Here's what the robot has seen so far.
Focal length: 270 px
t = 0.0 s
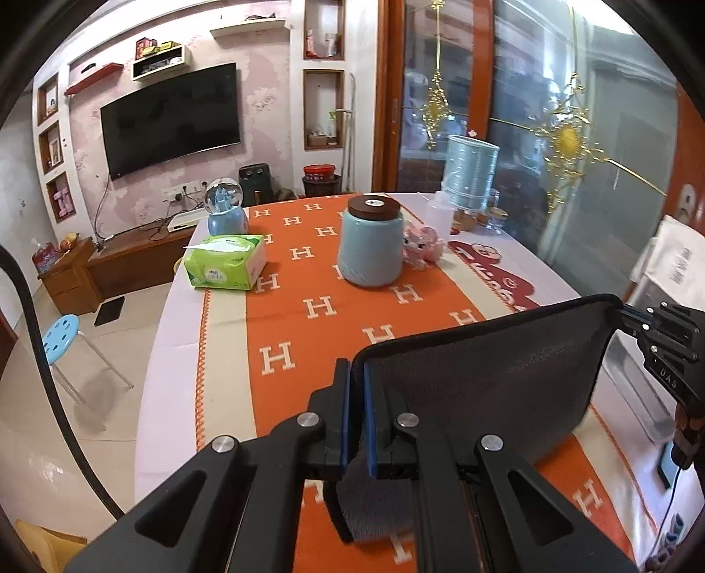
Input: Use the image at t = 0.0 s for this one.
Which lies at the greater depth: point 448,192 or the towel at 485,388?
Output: Point 448,192
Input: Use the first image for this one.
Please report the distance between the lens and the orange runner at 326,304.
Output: Approx. 44.1 centimeters
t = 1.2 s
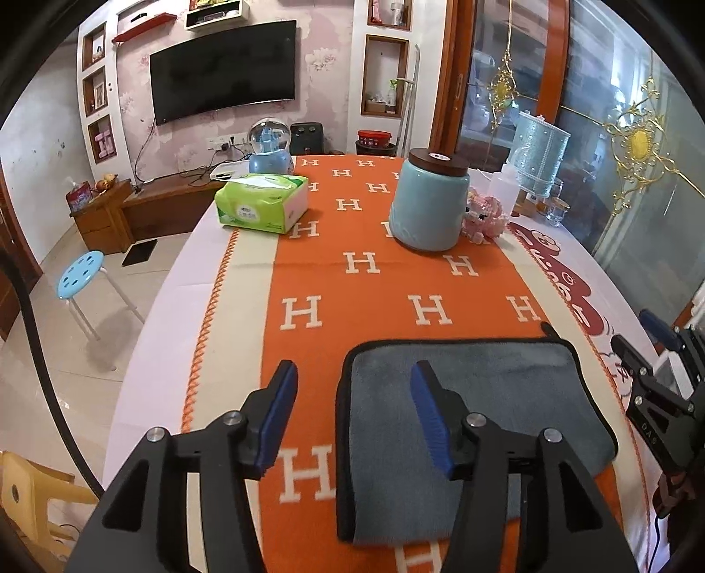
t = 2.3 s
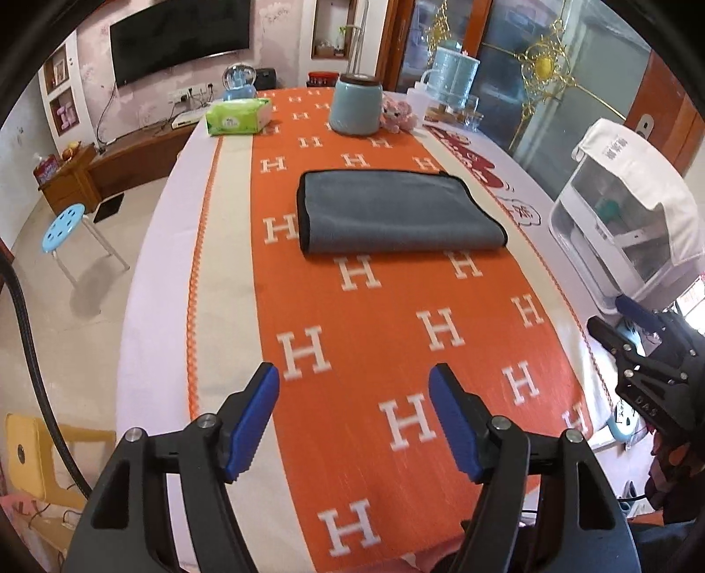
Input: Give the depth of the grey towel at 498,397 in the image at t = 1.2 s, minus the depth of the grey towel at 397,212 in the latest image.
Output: -14.1 centimeters
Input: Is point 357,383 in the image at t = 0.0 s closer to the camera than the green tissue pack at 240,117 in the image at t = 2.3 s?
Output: Yes
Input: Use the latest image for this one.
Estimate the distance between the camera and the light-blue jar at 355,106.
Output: Approx. 46.4 centimeters
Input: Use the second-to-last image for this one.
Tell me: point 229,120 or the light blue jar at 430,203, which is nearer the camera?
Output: The light blue jar at 430,203
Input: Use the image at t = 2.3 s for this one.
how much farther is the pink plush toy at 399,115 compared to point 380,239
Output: Approx. 21.2 centimeters
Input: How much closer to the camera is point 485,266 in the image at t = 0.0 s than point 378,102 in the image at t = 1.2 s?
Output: 100.4 centimeters
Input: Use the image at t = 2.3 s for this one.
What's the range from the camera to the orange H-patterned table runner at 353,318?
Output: Approx. 28.5 centimeters
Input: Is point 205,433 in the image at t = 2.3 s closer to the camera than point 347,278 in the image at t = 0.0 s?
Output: Yes
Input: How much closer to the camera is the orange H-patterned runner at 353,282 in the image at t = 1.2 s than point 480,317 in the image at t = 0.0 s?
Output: 8.2 centimeters
